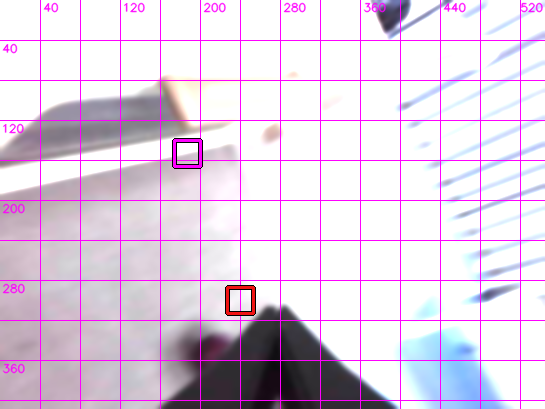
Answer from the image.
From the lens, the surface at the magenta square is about 49.7 centimetres away.
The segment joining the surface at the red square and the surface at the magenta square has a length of 15.4 centimetres.
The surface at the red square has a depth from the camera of 48.3 centimetres.
